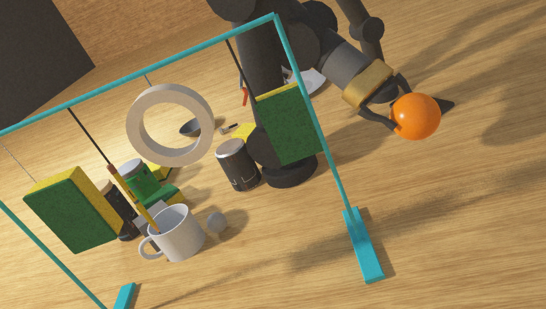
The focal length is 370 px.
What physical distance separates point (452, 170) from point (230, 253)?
438 millimetres

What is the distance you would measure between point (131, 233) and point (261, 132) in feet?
1.338

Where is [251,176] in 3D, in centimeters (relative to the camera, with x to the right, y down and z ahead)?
(-4.9, 5.1, 85.9)

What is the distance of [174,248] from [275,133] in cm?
37.4

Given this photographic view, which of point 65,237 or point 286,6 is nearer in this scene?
point 65,237

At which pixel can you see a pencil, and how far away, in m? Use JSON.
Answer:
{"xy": [132, 196], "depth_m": 0.536}

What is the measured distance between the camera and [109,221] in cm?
53.5

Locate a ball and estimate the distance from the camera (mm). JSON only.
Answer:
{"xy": [216, 222], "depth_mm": 762}

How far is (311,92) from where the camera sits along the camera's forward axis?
1157mm

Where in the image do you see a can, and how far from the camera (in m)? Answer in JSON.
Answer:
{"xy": [238, 165], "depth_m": 0.835}

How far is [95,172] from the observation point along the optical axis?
1.361 m

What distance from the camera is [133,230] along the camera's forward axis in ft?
2.905

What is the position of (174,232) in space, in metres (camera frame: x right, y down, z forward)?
(-0.191, 0.150, 0.724)

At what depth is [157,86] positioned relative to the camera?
0.456 metres

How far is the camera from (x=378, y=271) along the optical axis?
54.4cm

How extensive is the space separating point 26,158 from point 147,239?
1557mm

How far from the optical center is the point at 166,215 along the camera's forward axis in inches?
31.62

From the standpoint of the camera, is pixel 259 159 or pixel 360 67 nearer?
pixel 360 67

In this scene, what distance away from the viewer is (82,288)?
0.629 meters

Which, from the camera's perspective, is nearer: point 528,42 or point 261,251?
point 261,251
